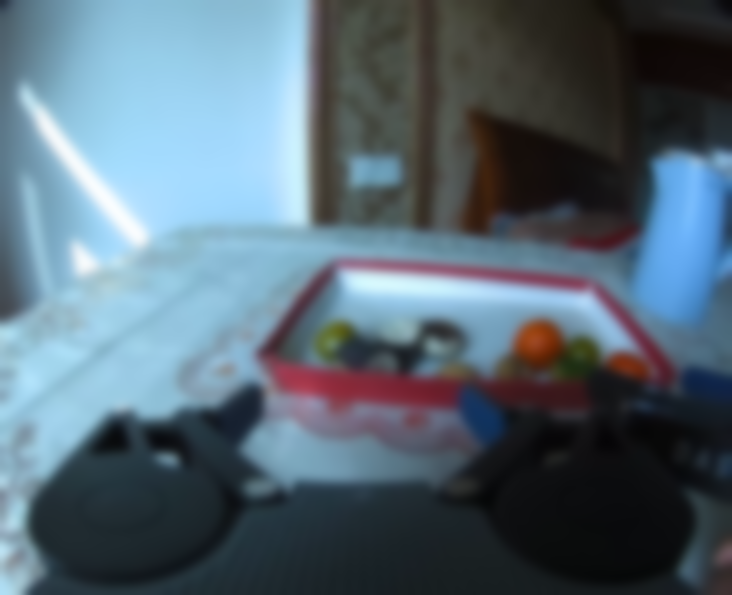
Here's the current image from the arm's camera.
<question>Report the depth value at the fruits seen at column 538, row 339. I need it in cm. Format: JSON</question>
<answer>{"answer_cm": 23.1}</answer>
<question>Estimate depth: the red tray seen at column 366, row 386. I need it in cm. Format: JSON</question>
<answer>{"answer_cm": 21.4}</answer>
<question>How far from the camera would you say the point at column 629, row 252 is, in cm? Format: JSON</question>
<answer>{"answer_cm": 120.1}</answer>
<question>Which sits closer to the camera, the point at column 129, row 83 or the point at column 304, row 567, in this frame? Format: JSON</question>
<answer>{"answer": "point at column 304, row 567"}</answer>
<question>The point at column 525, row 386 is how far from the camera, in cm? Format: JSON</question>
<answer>{"answer_cm": 19.5}</answer>
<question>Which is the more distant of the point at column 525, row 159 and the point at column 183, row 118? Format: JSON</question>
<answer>{"answer": "point at column 525, row 159"}</answer>
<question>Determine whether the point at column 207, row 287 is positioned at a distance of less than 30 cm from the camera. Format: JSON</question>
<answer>{"answer": false}</answer>
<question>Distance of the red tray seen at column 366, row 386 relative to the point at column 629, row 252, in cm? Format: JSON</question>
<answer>{"answer_cm": 159.5}</answer>
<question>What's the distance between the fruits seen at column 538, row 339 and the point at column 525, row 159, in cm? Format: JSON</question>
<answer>{"answer_cm": 131.3}</answer>
